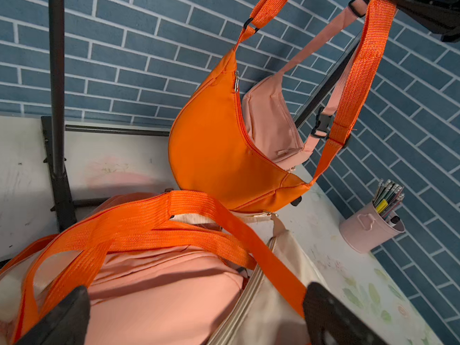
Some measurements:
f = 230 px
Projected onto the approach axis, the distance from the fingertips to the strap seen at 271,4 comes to 283 millimeters.
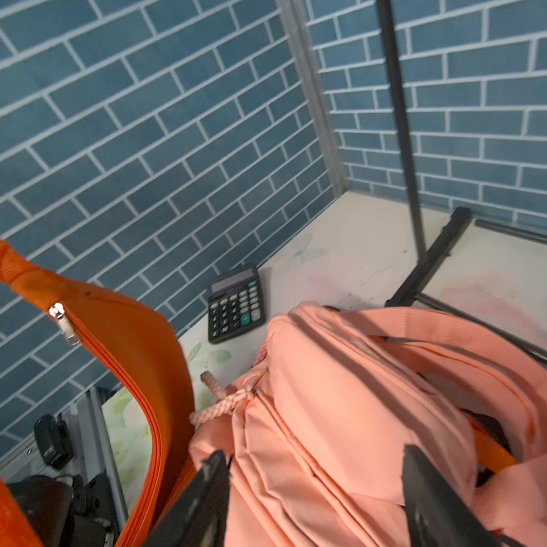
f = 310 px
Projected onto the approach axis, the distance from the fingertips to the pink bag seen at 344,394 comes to 140 millimeters.
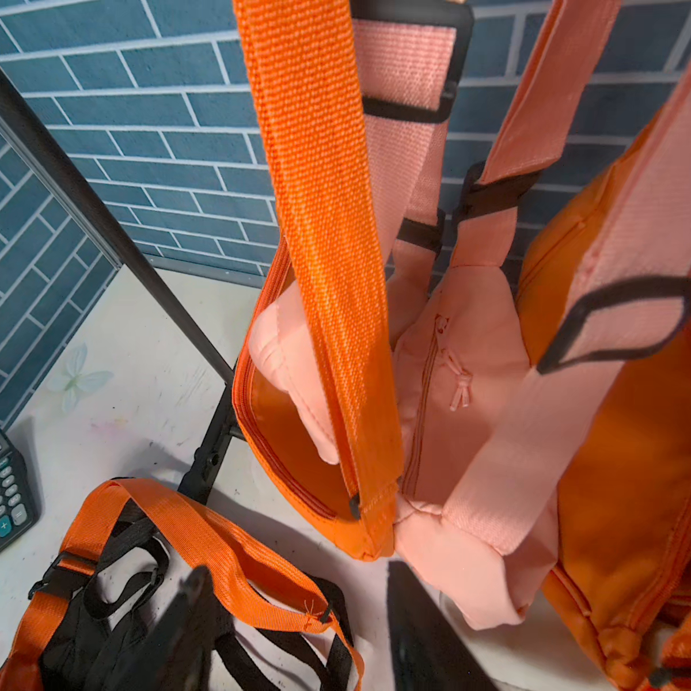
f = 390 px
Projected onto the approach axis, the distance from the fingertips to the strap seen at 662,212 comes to 39 millimeters.
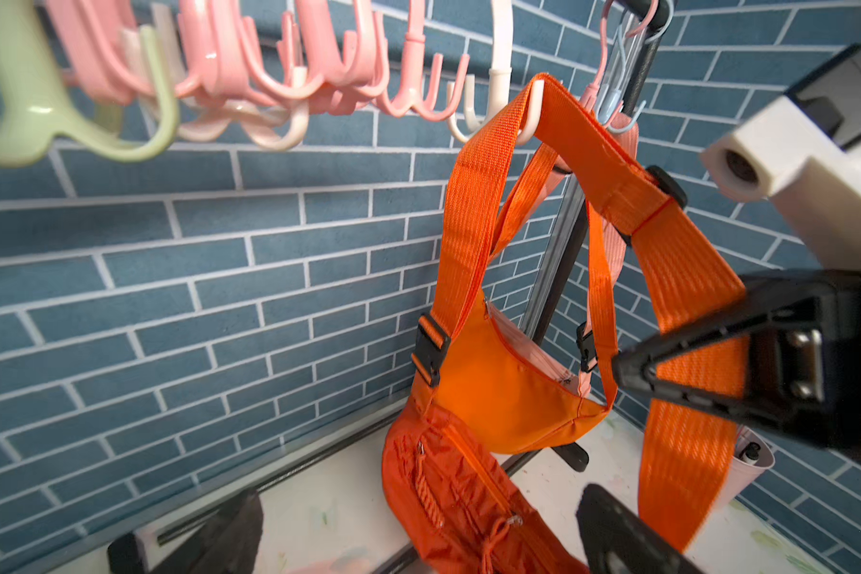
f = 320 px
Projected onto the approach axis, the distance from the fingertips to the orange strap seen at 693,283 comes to 94 millimeters.
